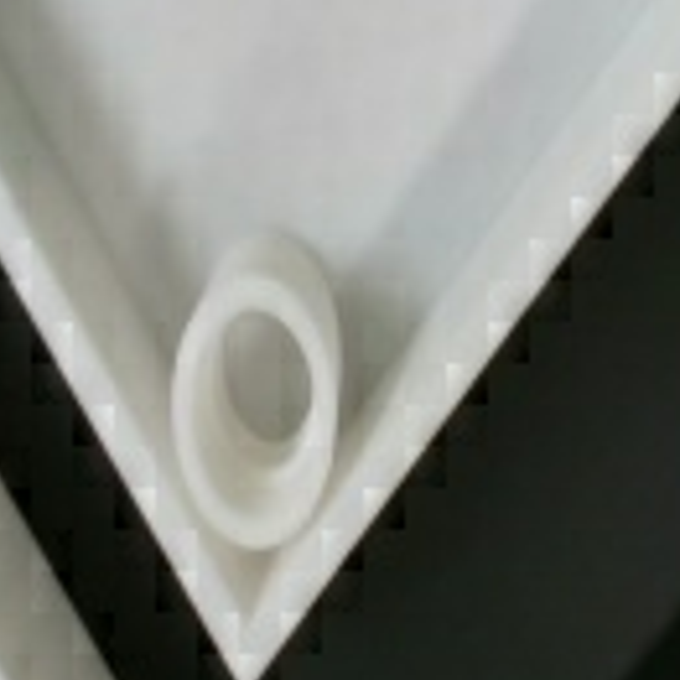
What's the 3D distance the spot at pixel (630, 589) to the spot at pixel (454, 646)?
4.4 cm or so.
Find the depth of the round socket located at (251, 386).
19.3 cm from the camera.
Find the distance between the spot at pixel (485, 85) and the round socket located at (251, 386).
They're about 6.6 cm apart.
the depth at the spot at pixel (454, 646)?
The depth is 20.1 cm.
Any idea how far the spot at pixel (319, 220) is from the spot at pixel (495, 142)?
4.1 cm or so.
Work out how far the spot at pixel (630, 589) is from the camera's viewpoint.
Roughly 19.6 cm.
